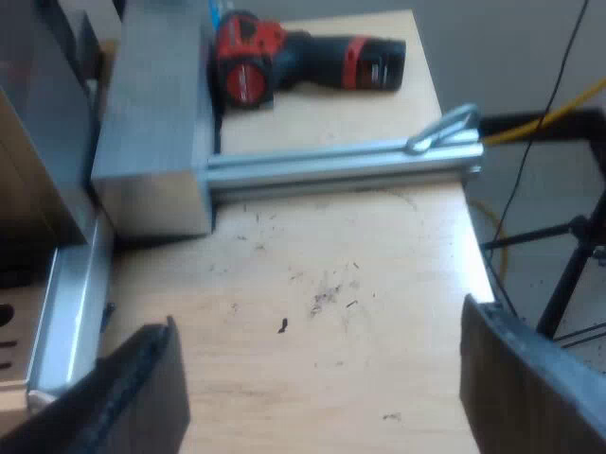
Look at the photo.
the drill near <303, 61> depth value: 578 mm.
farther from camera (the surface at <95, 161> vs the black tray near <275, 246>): Not in this picture.
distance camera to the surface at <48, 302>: 401 mm.
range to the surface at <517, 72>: 1401 mm.
